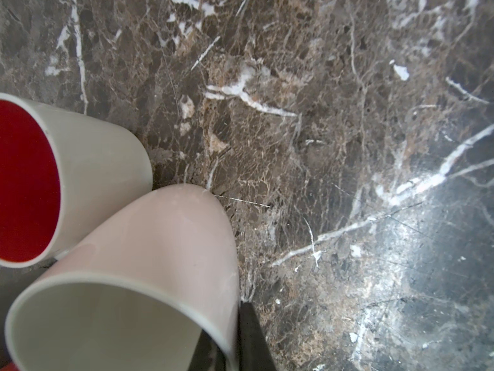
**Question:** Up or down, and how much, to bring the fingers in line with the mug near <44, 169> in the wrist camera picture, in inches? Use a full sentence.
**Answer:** According to the wrist camera, the mug near <44, 169> sits relative to the claw's center line at 1.2 inches up.

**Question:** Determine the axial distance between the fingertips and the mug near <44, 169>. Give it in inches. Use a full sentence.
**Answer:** The fingertips would come level with the mug near <44, 169> after a forward move of 3.6 inches.

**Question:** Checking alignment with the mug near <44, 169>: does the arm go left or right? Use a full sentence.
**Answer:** The lateral correction needed for the mug near <44, 169> is to the left.

